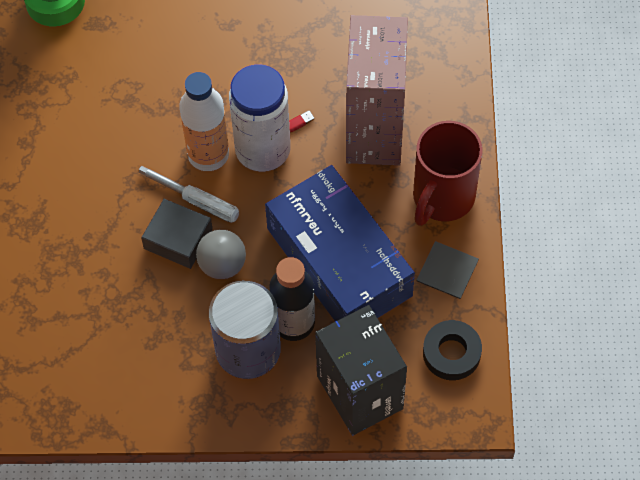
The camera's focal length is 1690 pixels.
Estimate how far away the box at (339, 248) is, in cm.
193.0
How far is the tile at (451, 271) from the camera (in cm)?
194.7
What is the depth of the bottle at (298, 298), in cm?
186.8
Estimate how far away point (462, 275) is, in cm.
194.9
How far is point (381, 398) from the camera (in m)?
1.811
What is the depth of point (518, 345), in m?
2.598
